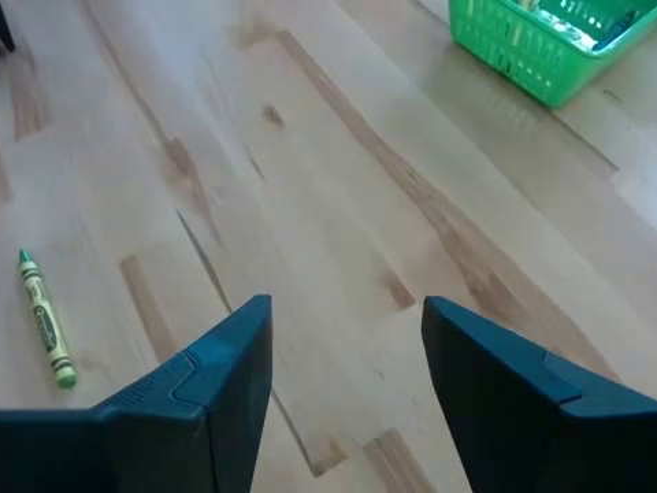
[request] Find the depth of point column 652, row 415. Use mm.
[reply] 47
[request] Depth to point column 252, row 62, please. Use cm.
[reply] 31.8
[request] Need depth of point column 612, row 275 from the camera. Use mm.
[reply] 234
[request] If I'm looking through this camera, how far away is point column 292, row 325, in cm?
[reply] 23.4
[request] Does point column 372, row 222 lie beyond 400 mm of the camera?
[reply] no
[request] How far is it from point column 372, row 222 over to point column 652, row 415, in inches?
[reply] 8.3
